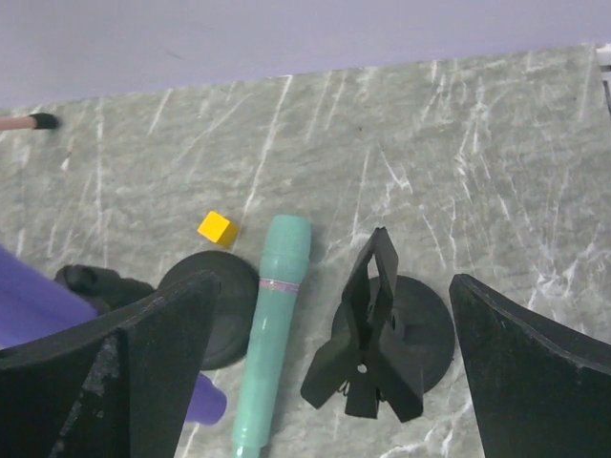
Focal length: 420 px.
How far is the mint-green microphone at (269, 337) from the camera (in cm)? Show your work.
Real span ≈ 3.3 cm
Opposite edges: (250, 333), (287, 341)
Span in pixels = √((287 − 250)² + (341 − 333)²) = 38 px
Depth = focal length × real span ÷ span in pixels = 420 × 3.3 ÷ 38 = 36.5 cm
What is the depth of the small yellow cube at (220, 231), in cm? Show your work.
Real span ≈ 3.4 cm
Opposite edges: (203, 220), (233, 239)
Span in pixels = √((233 − 203)² + (239 − 220)²) = 36 px
Depth = focal length × real span ÷ span in pixels = 420 × 3.4 ÷ 36 = 39.7 cm
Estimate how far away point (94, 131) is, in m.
0.495
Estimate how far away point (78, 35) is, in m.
0.423
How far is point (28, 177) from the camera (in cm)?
49.1
